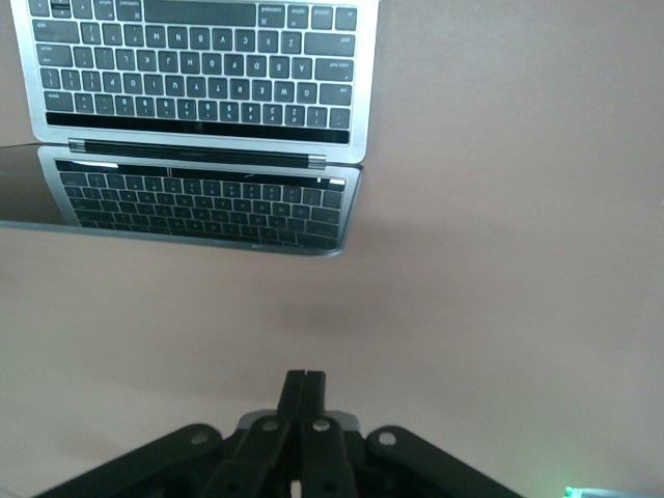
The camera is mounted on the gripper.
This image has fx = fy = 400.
Query: Work out how far pixel (347, 301) is from the camera's viewpoint.
(A) 26.8 cm
(B) 38.7 cm
Result: (B)
Query: Could you estimate how far pixel (338, 407) is from the camera?
(A) 42.3 cm
(B) 25.9 cm
Result: (A)
Query: Please compare pixel (607, 161) and pixel (524, 386) and say which is nearer to the camera.
(A) pixel (607, 161)
(B) pixel (524, 386)
Result: (A)
Query: How far is pixel (640, 44) from where the picture was taken?
(A) 30.2 cm
(B) 16.3 cm
(C) 55.8 cm
Result: (A)
